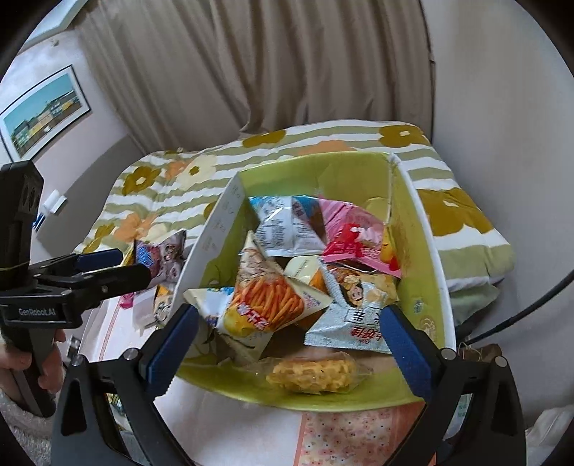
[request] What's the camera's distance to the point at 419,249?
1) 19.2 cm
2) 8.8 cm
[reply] 1
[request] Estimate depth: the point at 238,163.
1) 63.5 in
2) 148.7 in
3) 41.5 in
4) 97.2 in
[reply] 3
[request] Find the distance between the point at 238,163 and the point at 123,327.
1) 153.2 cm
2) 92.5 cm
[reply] 2
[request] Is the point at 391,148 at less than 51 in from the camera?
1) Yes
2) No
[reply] 1
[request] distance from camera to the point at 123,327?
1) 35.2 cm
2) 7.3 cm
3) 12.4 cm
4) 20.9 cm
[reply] 1
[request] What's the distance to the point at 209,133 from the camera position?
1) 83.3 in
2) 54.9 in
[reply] 2
